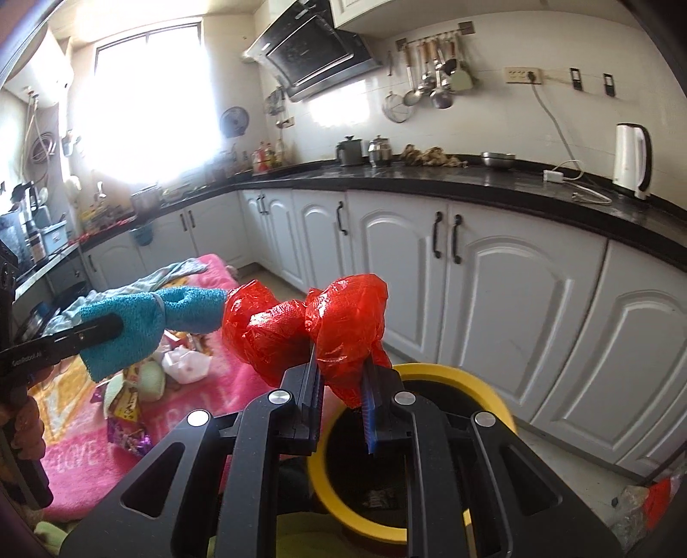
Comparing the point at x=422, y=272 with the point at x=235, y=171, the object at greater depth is the point at x=235, y=171.
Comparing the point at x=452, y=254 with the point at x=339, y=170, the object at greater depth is the point at x=339, y=170.
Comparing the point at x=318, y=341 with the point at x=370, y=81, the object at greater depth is the point at x=370, y=81.
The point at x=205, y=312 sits 21.5 cm from the camera.
